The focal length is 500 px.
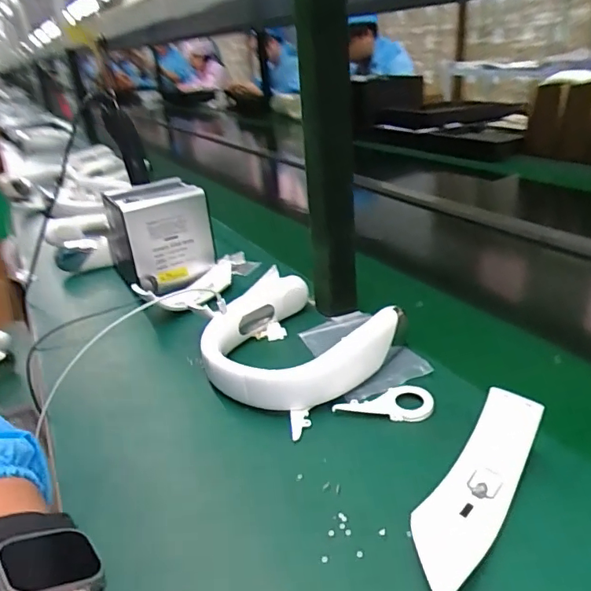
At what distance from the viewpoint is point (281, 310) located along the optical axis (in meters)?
0.66

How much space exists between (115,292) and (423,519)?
598 mm

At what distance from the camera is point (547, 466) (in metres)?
0.40

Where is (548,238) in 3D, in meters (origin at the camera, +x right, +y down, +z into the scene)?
(0.436, -0.098, 0.866)

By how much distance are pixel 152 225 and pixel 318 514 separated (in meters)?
0.47

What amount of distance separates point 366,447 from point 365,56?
2485 mm

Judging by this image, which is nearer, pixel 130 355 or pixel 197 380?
pixel 197 380

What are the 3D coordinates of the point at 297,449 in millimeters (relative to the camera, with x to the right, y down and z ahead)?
(2, 139, 453)

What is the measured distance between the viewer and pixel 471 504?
1.257 feet

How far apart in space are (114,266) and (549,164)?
1113 millimetres

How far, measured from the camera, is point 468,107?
5.798ft

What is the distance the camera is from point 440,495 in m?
0.38

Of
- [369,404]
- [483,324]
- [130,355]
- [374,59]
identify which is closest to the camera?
[369,404]

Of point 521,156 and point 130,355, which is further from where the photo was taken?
point 521,156

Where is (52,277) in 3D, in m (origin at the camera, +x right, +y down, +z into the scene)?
(-0.418, -0.030, 0.862)

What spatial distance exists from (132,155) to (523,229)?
0.70 metres

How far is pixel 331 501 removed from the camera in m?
0.39

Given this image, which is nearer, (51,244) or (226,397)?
(226,397)

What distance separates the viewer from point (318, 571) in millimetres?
351

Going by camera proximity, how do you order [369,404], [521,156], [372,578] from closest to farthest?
1. [372,578]
2. [369,404]
3. [521,156]

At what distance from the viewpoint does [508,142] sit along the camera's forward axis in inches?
58.00

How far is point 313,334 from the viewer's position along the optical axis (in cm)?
62.4

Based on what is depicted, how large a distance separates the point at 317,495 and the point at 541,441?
194 millimetres
